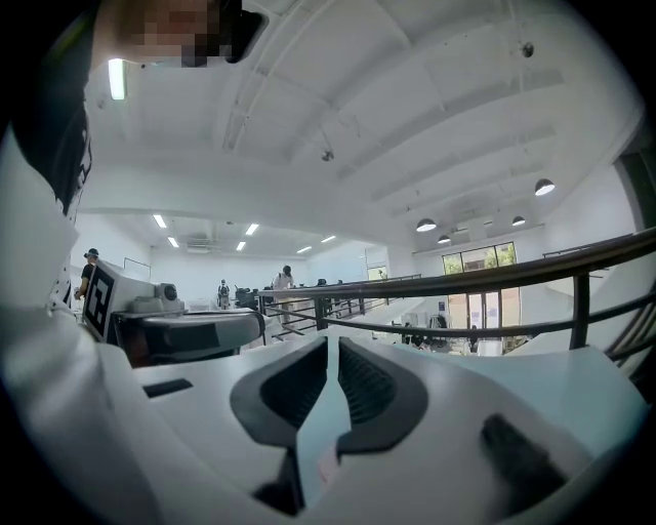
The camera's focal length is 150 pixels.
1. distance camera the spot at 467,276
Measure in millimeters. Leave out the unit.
460
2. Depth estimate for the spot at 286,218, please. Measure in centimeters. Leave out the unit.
286.8
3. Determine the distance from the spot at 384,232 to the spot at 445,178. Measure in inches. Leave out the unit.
101.4
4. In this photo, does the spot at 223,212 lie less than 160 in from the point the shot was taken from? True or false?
True.
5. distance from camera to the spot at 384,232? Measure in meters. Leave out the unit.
5.207
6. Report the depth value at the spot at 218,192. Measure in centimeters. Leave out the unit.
204.6
